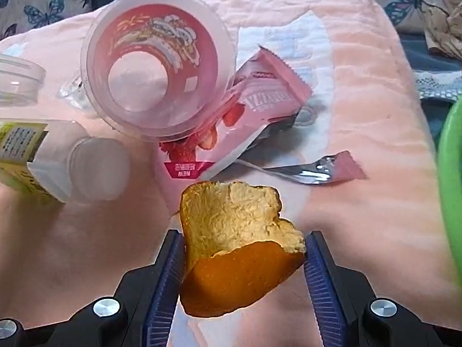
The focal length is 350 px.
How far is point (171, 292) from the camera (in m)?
0.095
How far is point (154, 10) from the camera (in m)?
0.198
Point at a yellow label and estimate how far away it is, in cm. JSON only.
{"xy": [1, 150], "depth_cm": 21.0}
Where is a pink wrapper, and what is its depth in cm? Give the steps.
Position in the image: (264, 92)
Opposite edges: (161, 190), (290, 69)
Size in pixels = √((290 - 161)² + (190 - 69)²) = 177 px
Real size ≈ 12.2 cm
Distance from the camera = focal length · real size / size in pixels = 350 · 12.2 / 177 = 24.1 cm
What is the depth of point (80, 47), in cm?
43.8
